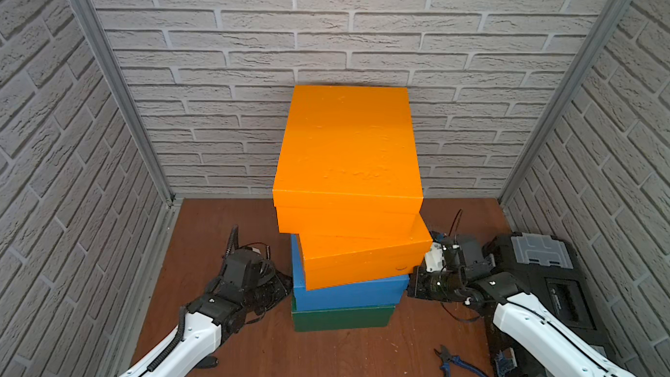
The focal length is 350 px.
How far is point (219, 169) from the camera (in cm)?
118.6
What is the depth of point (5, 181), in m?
0.607
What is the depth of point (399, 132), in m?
0.689
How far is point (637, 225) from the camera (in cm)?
74.3
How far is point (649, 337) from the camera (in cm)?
72.0
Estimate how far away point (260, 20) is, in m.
0.830
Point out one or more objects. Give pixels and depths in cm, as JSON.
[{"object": "blue handled pliers", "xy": [447, 358], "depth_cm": 87.2}]
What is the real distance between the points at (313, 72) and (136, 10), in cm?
43.4
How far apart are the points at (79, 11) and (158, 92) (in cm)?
23.4
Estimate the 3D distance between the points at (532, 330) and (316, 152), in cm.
44.7
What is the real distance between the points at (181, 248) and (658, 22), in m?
1.267
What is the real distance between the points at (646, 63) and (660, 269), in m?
0.421
